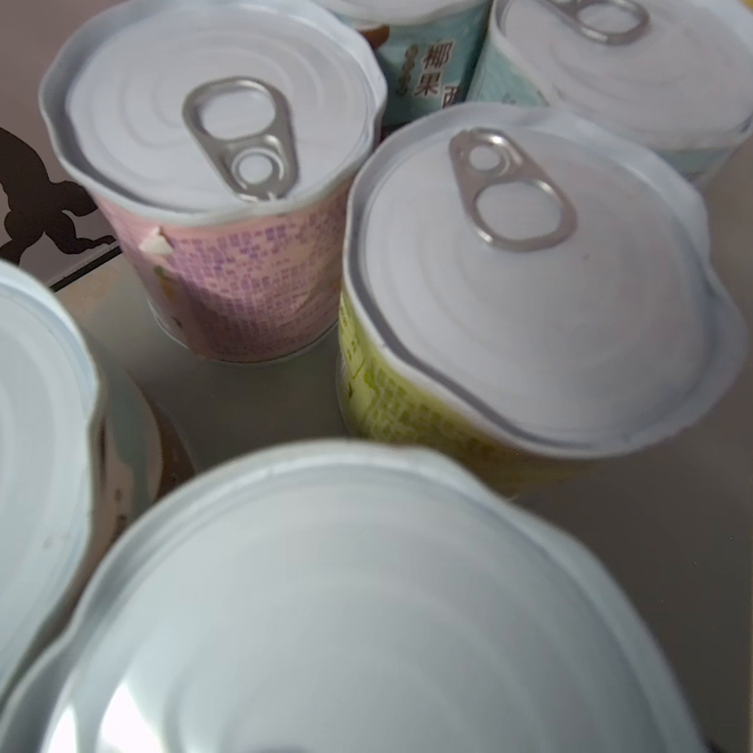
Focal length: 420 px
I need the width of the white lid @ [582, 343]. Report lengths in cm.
roughly 7.5 centimetres

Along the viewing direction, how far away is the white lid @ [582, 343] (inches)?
roughly 2.9 inches

